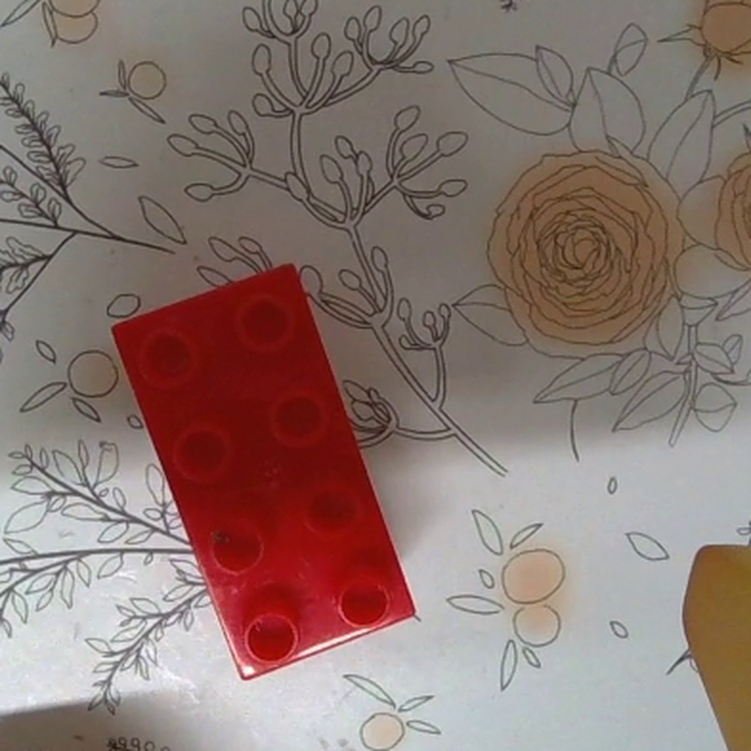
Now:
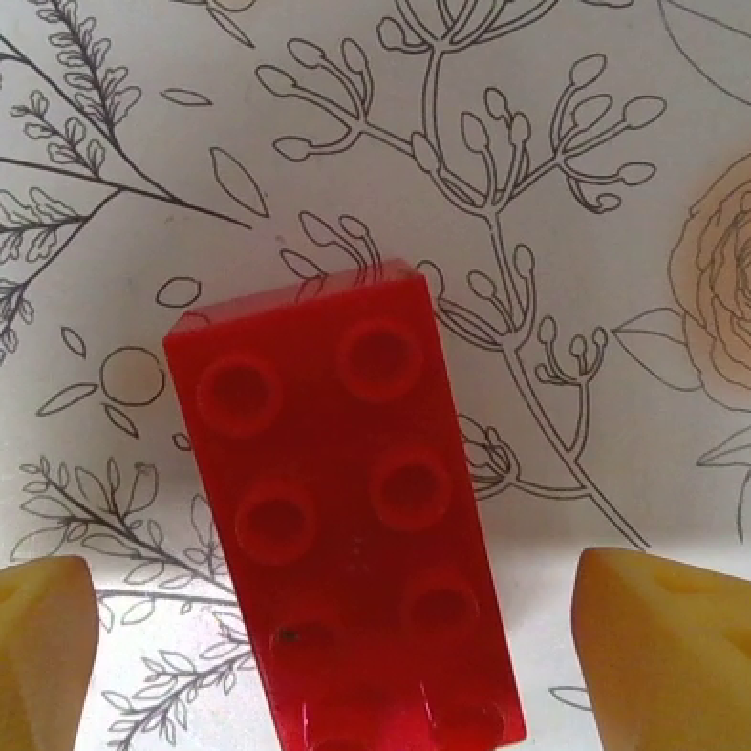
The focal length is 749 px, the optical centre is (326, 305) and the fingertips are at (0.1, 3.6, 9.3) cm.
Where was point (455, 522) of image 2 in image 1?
[336, 442]
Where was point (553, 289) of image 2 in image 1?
[404, 278]
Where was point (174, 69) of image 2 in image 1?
[108, 143]
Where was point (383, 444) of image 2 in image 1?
[275, 386]
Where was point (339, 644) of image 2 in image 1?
[260, 545]
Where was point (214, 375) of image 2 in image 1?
[149, 345]
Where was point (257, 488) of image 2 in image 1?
[186, 425]
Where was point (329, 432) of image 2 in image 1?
[235, 380]
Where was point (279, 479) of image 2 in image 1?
[202, 418]
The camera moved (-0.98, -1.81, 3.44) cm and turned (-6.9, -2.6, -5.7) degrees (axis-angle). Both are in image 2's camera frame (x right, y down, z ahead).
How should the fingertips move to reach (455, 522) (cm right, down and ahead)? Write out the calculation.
In image 1: (336, 442)
Lens distortion: small
Corrected for the turn = (336, 442) rotated by (6.9, 2.6, 5.7) degrees = (361, 353)
Parallax in y = 353 - 522 = -169 px
Pixels from centre = 353 - 305 = 48 px
Depth = (focal length * move down - pixels from centre * move ahead) / parallax = (749 * (-1.81) - 48 * 3.44) / (-169) = (-1355.69 - 165.12) / (-169) = -1520.81 / (-169) = 9.0 cm
Right of the camera = (x - centre x) * depth / focal length = (455 - 326) * 9.0 / 749 = 1.6 cm
Down from the camera = (y - centre y) * depth / focal length = (522 - 305) * 9.0 / 749 = 2.6 cm
From the fingertips = (right, down, depth) - fingertips = (1.6, 2.6, 9.0) - (0.1, 3.6, 9.3) = (1.5, -1.0, -0.3) cm
Is that point where the fingertips would close? yes
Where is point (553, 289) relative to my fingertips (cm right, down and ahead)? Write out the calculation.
In image 1: (404, 278)
Lens distortion: small
Corrected for the turn = (404, 278) rotated by (6.9, 2.6, 5.7) degrees = (446, 196)
Parallax in x = 446 - 553 = -107 px
Pixels from centre = 446 - 326 = 120 px
Depth = (focal length * move right - pixels from centre * move ahead) / parallax = (749 * (-0.98) - 120 * 3.44) / (-107) = (-734.02 - 412.8) / (-107) = -1146.82 / (-107) = 10.7 cm
Right of the camera = (x - centre x) * depth / focal length = (553 - 326) * 10.7 / 749 = 3.2 cm
Down from the camera = (y - centre y) * depth / focal length = (289 - 305) * 10.7 / 749 = -0.2 cm
From the fingertips = (right, down, depth) - fingertips = (3.2, -0.2, 10.7) - (0.1, 3.6, 9.3) = (3.1, -3.8, 1.4) cm
Is that point where the fingertips would close? no
